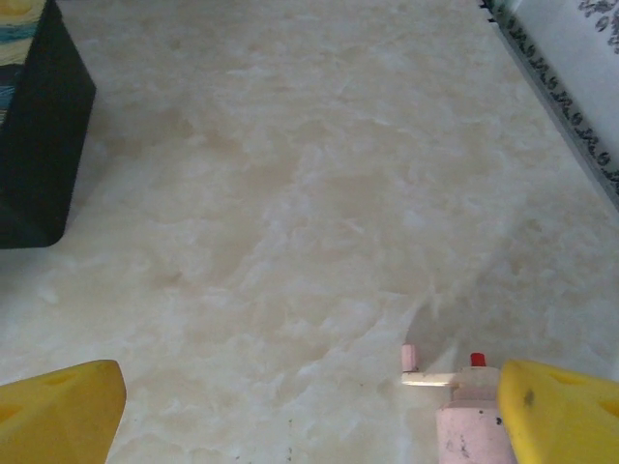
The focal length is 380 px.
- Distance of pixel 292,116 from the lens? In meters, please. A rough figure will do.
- 0.36 m
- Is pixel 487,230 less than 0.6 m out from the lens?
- yep
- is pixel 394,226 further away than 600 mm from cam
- nope
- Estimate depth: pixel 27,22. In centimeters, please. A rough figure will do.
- 26 cm
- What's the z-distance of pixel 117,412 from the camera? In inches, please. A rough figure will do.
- 4 in
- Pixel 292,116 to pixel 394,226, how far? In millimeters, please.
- 144 mm
